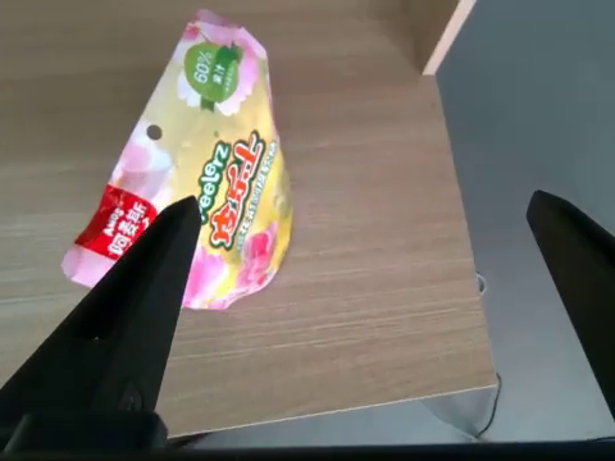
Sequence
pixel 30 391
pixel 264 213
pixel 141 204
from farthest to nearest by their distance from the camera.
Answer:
pixel 264 213 → pixel 141 204 → pixel 30 391

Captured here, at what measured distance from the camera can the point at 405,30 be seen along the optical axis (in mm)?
439

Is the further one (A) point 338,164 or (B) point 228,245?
(A) point 338,164

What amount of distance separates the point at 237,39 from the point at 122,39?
21.0cm

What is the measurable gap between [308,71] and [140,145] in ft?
0.80

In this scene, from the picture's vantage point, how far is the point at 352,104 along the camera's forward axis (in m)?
0.42

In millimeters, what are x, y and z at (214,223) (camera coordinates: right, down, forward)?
(-58, -4, 267)

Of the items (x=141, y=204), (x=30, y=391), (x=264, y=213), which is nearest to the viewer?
(x=30, y=391)

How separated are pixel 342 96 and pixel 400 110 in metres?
0.06

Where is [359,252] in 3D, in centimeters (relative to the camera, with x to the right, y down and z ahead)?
(5.0, 2.2, 39.9)

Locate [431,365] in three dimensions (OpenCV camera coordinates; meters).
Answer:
(0.116, 0.126, 0.385)

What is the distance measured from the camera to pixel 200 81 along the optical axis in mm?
241

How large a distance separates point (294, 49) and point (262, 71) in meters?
0.17

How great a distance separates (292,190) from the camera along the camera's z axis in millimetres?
401

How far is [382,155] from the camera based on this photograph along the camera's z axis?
0.42m

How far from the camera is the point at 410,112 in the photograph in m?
0.43

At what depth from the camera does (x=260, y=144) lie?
288 millimetres

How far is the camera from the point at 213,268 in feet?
0.92

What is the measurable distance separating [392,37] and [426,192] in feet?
0.56

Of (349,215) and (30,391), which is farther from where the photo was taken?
(349,215)

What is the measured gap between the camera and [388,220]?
0.41 meters

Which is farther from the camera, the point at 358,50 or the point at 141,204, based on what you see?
the point at 358,50

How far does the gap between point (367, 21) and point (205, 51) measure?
0.838 ft
